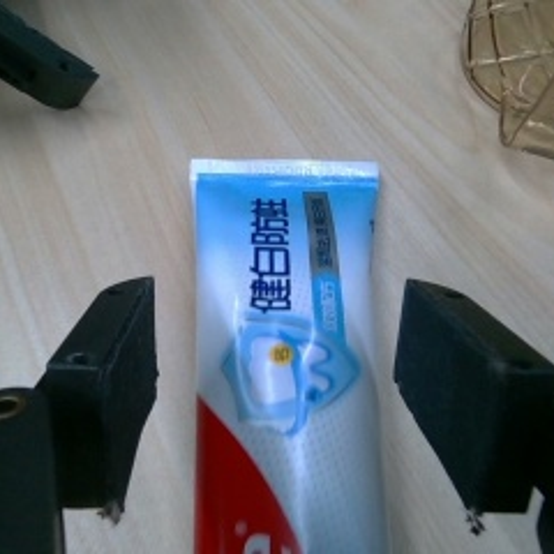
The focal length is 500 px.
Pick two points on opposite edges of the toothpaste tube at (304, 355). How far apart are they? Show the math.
True size: about 4.1 cm
Opposite edges: (197, 357), (368, 355)
Size in the image = sqrt((368 - 197)^2 + (357 - 355)^2) = 171 px
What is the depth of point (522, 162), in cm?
16.2
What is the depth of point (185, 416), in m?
0.139
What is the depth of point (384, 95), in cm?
17.9
